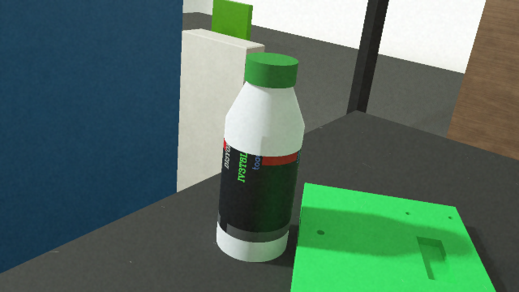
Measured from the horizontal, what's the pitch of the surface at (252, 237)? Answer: 90°.
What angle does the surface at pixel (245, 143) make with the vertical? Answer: 0°.
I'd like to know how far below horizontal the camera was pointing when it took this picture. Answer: 24°.
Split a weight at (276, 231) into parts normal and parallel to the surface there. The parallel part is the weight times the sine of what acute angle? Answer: 90°.
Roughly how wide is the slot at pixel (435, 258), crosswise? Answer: 0.016 m.
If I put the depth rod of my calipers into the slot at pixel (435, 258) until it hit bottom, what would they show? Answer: 0.006 m.
